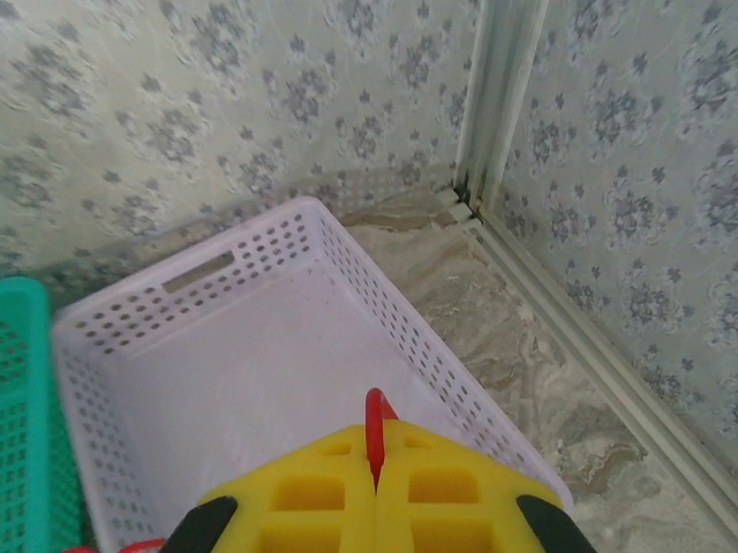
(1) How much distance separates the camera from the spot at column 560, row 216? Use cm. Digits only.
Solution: 47.4
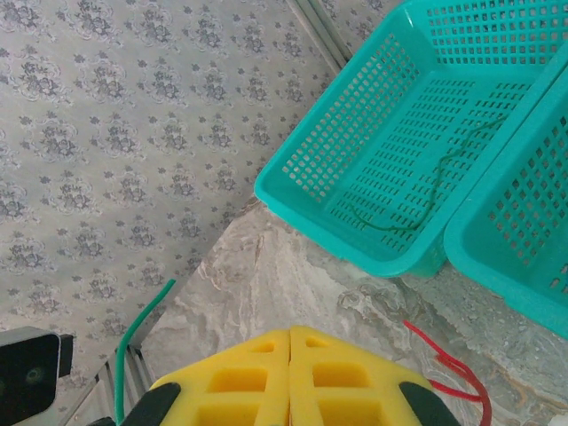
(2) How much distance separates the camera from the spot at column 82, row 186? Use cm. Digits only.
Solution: 54.6
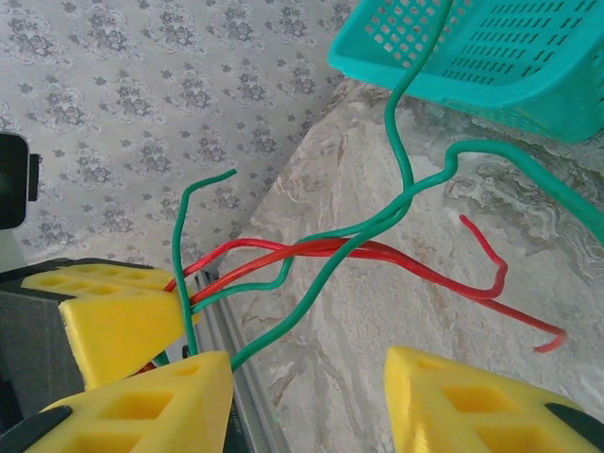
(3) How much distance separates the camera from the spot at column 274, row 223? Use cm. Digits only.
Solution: 52.9
